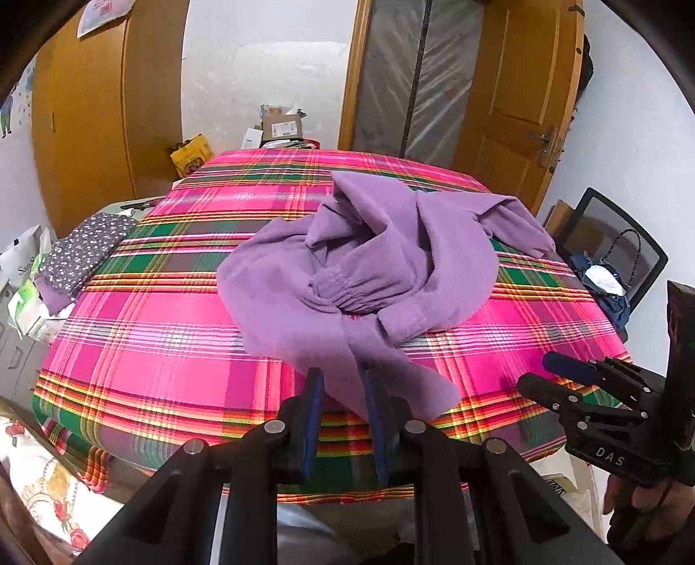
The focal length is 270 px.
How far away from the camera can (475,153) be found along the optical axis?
129.6 cm

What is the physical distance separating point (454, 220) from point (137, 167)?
1321mm

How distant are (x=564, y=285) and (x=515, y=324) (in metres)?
0.191

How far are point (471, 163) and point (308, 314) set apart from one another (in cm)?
168.4

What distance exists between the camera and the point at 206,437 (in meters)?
0.140

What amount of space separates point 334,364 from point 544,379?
0.144 m

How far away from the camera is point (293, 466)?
6.5 cm

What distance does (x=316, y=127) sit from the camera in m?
1.246

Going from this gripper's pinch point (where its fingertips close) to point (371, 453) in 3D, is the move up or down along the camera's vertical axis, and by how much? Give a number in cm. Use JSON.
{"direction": "down", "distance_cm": 5.7}

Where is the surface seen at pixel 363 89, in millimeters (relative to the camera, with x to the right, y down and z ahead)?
(119, -1371, 1283)

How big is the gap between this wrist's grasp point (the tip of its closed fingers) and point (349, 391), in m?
0.031

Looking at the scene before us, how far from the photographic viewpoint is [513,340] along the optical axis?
22.1cm

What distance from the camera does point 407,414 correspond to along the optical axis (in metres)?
0.087

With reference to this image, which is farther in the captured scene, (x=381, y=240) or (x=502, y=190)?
(x=502, y=190)

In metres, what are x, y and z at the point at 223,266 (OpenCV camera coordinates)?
(-0.117, -0.037, 0.237)

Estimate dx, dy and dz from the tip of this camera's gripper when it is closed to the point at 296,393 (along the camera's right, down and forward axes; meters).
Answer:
(-0.033, 0.025, 0.043)

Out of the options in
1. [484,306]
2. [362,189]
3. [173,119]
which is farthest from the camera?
[173,119]

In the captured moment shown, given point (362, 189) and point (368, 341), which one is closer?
point (368, 341)

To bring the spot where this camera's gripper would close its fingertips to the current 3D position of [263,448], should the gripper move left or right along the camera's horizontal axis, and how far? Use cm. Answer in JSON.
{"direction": "left", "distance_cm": 2.3}

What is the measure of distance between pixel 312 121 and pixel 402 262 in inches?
57.12

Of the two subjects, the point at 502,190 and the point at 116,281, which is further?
the point at 502,190

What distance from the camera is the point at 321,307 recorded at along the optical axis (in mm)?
189

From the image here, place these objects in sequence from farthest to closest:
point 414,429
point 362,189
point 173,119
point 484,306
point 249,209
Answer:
point 173,119 → point 249,209 → point 484,306 → point 362,189 → point 414,429

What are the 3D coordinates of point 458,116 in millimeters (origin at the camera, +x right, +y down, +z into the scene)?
(800, -1326, 1400)

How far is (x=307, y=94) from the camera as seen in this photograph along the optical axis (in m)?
1.104

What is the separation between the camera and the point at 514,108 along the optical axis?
2.673 ft

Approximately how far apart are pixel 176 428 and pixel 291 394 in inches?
3.40
